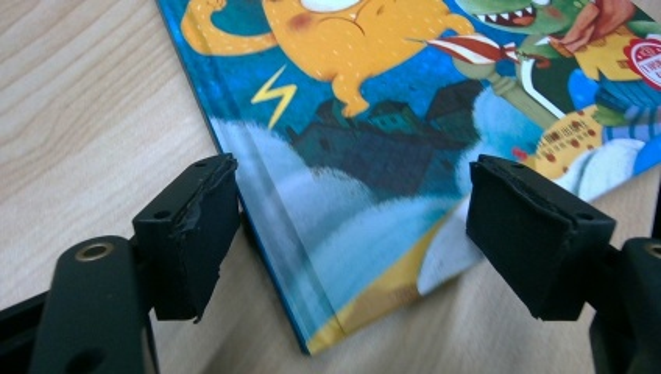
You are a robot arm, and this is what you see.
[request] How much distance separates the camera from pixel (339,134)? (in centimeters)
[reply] 10
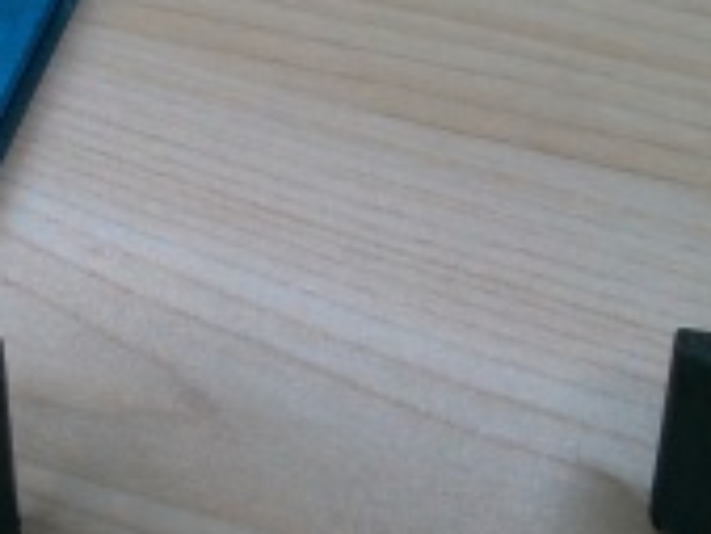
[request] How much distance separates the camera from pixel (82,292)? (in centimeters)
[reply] 14
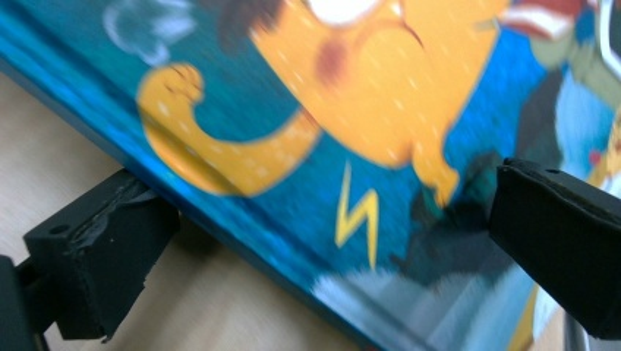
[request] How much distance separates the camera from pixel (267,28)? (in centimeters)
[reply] 7
